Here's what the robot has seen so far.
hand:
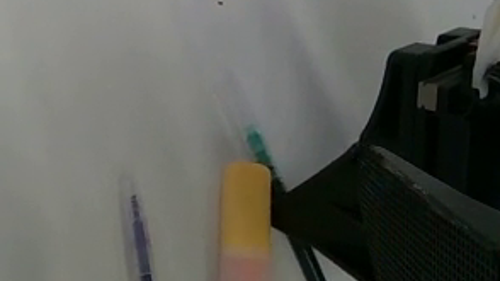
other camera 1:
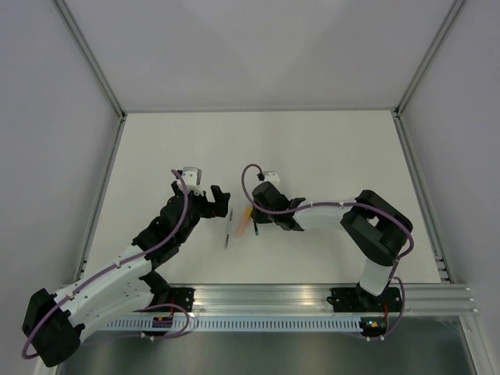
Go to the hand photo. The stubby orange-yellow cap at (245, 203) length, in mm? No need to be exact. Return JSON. {"estimate_mm": 44}
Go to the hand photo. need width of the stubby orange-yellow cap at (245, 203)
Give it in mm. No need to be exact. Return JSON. {"estimate_mm": 24}
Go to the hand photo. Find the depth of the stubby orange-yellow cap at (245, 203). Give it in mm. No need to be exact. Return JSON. {"estimate_mm": 316}
